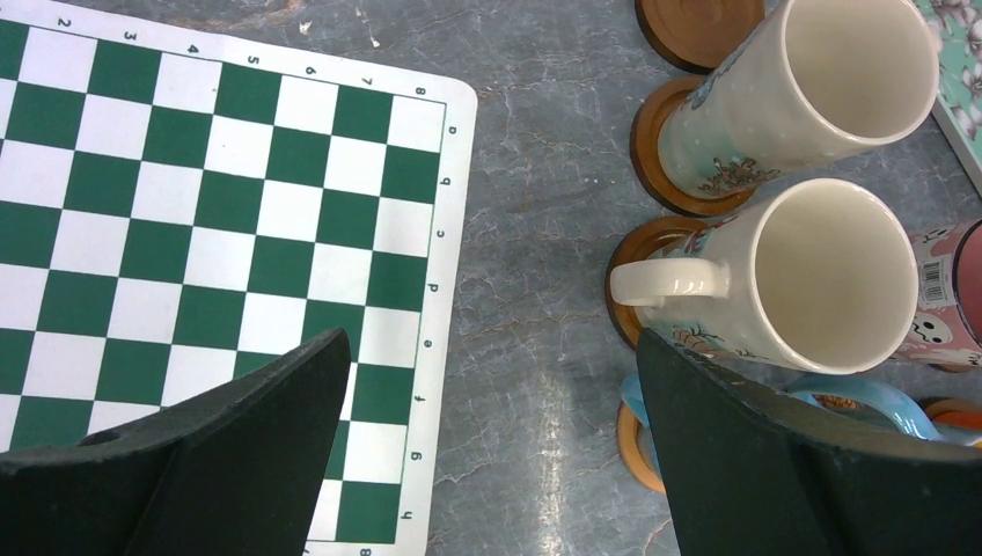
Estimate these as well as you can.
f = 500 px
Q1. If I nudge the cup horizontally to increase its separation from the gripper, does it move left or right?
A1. Right.

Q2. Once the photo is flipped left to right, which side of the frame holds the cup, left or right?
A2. Left.

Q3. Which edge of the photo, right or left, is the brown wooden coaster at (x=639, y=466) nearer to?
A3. Right.

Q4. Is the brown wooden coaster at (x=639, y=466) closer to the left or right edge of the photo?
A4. Right.

